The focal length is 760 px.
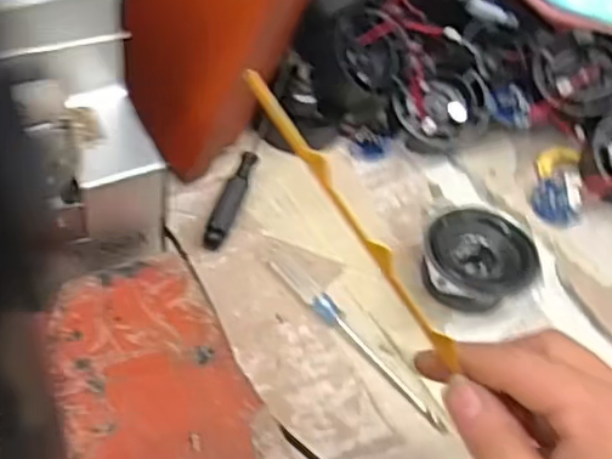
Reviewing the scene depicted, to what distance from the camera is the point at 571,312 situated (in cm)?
43.3

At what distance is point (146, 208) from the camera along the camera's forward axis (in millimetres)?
353

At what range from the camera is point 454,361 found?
28.3 centimetres

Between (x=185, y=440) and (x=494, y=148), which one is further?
(x=494, y=148)

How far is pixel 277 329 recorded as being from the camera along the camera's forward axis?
0.389m

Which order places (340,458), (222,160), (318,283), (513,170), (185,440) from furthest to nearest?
(513,170)
(222,160)
(318,283)
(340,458)
(185,440)

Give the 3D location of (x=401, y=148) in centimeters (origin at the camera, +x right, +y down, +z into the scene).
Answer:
(5.5, -5.0, 48.4)

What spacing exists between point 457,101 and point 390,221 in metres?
0.088

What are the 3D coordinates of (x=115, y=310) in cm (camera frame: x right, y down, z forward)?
(-8.5, 3.6, 33.1)

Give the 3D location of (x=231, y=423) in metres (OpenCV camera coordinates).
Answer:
(-0.031, 0.078, 0.308)

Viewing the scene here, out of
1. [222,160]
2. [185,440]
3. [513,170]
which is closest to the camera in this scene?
[185,440]

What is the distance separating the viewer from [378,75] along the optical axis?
464mm

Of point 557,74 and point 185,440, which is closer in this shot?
point 185,440

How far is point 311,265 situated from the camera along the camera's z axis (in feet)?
1.357

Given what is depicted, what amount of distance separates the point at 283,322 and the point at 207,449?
0.339 feet

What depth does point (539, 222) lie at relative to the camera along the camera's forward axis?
1.528 ft

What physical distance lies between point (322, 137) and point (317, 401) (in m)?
0.169

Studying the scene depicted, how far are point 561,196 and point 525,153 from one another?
0.043 m

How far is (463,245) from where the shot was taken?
1.369 ft

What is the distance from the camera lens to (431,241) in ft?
1.357

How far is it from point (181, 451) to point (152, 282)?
0.263 feet

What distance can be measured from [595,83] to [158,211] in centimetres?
28.1

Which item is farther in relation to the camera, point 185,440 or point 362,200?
point 362,200
